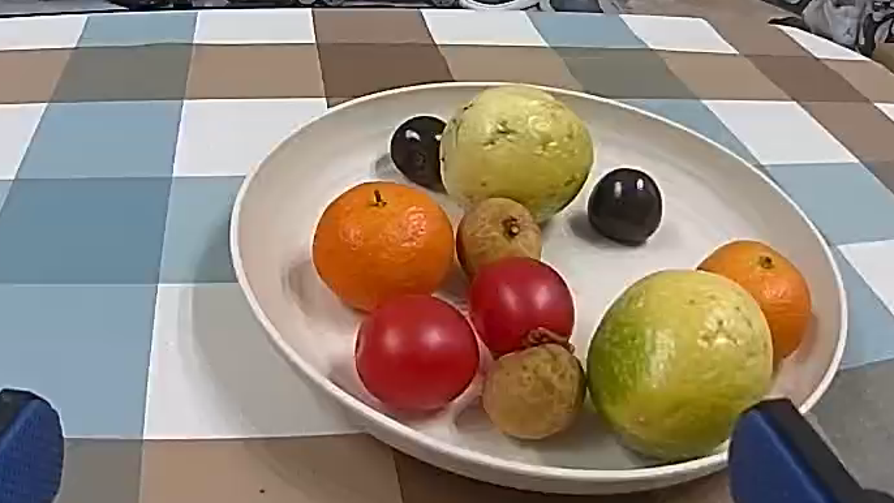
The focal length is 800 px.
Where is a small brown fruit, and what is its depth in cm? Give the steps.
Pixel: (534, 387)
Opposite edges: (485, 409), (582, 379)
Size in pixels = √((582 - 485)² + (409 - 379)²) = 102 px
True size ≈ 2.6 cm
Distance from the camera = focal length · true size / size in pixels = 800 · 2.6 / 102 = 20.4 cm
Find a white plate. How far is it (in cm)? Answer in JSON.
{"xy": [716, 200], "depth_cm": 29.7}
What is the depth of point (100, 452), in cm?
19.2
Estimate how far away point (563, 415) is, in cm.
19.3
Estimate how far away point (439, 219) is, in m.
0.24
